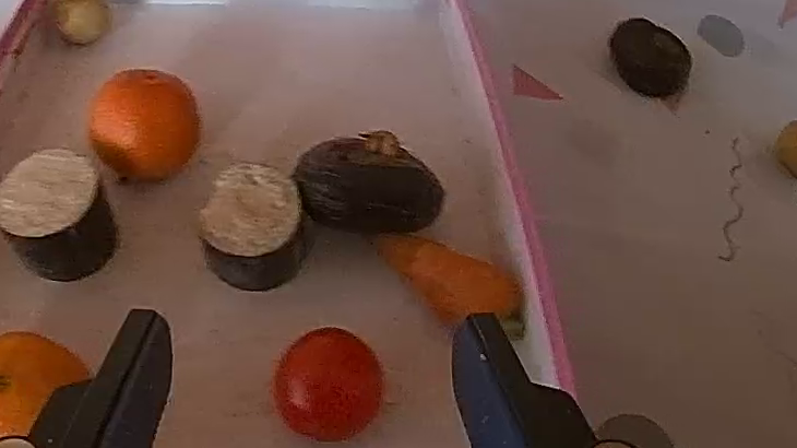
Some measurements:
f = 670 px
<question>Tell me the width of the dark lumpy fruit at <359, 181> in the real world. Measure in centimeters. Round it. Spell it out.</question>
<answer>Three centimetres.</answer>
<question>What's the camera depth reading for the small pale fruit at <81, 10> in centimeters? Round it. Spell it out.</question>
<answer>Twenty-seven centimetres.</answer>
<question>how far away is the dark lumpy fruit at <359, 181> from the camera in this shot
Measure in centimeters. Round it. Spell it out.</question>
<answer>Twenty centimetres.</answer>
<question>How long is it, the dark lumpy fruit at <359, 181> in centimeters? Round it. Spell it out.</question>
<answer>Four centimetres.</answer>
